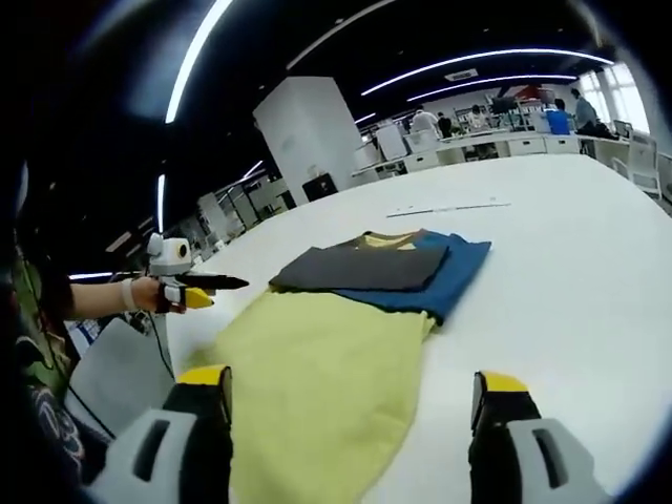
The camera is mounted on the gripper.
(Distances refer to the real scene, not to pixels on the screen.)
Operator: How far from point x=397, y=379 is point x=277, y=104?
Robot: 355.0 cm.
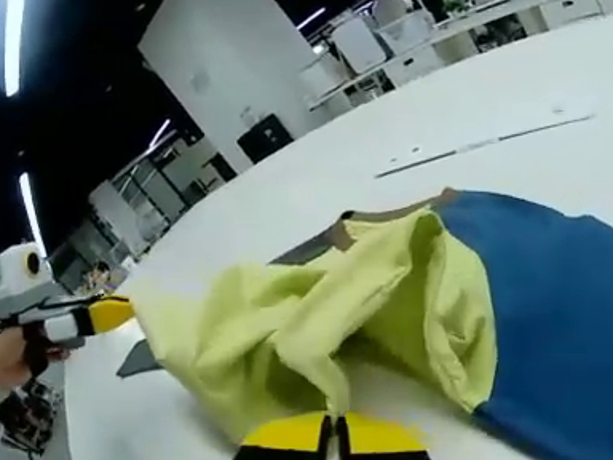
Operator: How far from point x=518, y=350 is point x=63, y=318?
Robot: 34.3 cm.
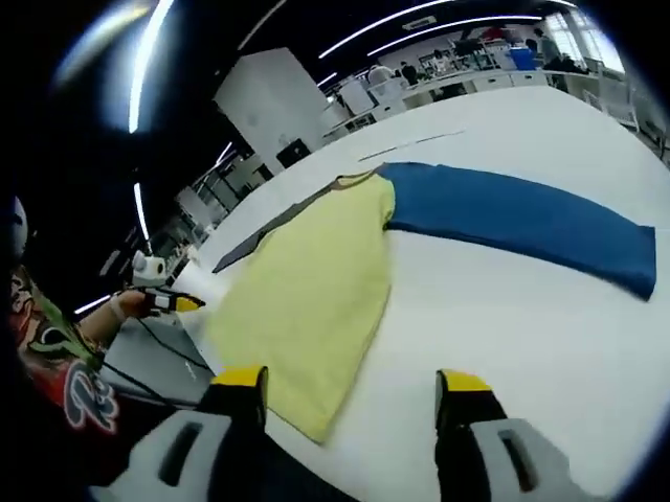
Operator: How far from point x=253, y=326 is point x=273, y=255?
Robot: 15.6 cm.
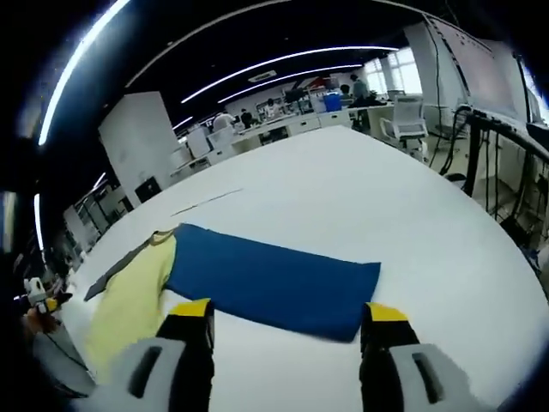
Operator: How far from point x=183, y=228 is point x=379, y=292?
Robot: 43.4 cm.
